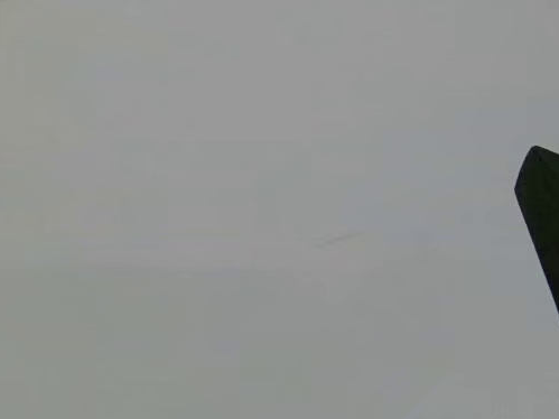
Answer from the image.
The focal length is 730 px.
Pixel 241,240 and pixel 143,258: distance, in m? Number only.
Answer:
0.047
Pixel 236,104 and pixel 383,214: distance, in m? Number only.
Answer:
0.117
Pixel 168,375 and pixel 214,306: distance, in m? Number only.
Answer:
0.041
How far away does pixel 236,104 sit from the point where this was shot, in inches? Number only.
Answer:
16.9
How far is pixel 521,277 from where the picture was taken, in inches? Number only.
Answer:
13.6
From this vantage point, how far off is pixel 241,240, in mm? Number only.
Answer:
343
